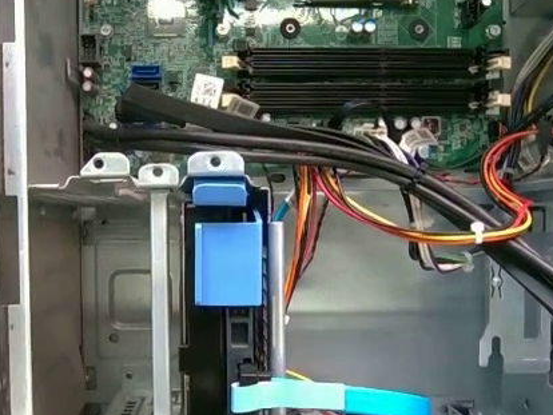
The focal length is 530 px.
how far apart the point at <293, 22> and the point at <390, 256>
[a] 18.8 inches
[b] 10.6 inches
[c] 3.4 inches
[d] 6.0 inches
[d]
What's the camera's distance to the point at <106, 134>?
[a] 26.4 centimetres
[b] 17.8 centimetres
[a]
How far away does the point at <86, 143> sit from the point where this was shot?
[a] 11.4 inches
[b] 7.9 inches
[a]
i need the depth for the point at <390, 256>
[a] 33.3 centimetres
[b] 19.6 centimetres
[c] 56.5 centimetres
[a]
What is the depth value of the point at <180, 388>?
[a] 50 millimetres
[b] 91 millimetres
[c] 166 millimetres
[c]
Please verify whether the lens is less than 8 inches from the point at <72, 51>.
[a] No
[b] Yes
[a]
